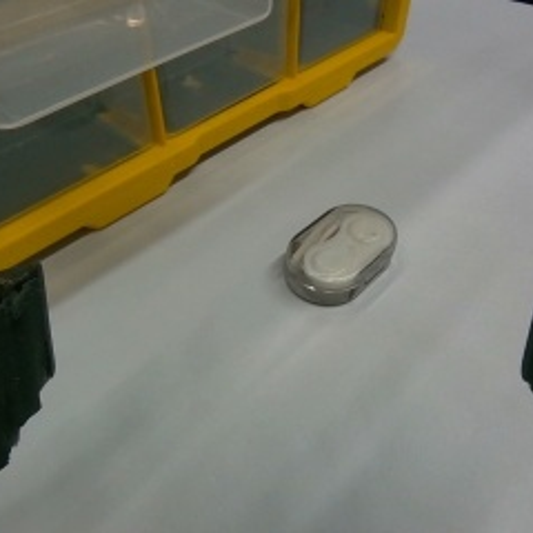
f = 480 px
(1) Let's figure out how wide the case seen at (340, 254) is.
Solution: 4.3 cm
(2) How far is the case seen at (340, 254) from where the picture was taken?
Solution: 23.6 cm
